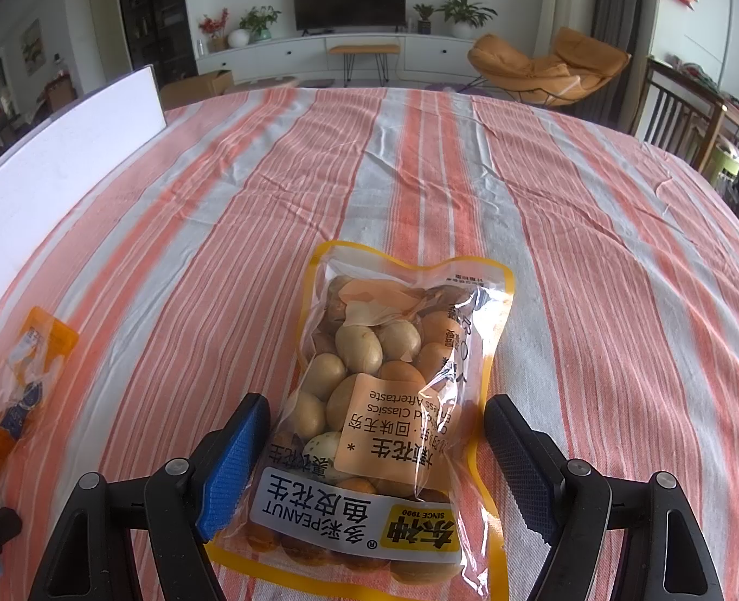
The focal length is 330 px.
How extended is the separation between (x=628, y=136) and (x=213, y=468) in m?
0.53

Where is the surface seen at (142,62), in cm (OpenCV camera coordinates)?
(-226.4, -238.4, 212.9)

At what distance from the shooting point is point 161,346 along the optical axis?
0.13 meters

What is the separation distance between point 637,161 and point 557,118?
10.9 cm

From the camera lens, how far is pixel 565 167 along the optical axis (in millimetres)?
219

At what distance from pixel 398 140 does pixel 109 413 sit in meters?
0.25

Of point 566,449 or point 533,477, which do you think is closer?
point 533,477

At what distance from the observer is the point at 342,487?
0.245 feet

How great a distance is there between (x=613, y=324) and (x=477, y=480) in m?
0.10

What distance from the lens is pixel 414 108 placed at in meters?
0.29

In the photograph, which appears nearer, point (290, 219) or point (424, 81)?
point (290, 219)

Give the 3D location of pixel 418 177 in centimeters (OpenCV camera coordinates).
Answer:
(3.1, -7.7, 20.1)

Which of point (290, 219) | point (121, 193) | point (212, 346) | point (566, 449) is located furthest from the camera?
point (121, 193)

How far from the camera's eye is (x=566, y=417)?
3.96 inches

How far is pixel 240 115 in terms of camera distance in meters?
0.31

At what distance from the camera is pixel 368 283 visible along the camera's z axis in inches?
4.57

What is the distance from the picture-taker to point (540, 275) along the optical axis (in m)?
0.14

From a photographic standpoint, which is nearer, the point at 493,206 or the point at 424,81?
the point at 493,206

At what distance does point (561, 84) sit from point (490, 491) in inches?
63.42

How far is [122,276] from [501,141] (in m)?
0.29

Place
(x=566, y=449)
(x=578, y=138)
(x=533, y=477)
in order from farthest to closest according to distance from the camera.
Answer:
(x=578, y=138), (x=566, y=449), (x=533, y=477)

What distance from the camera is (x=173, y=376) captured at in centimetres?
11.7

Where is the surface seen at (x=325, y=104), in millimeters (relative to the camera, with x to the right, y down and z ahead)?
(-45, -200, 304)
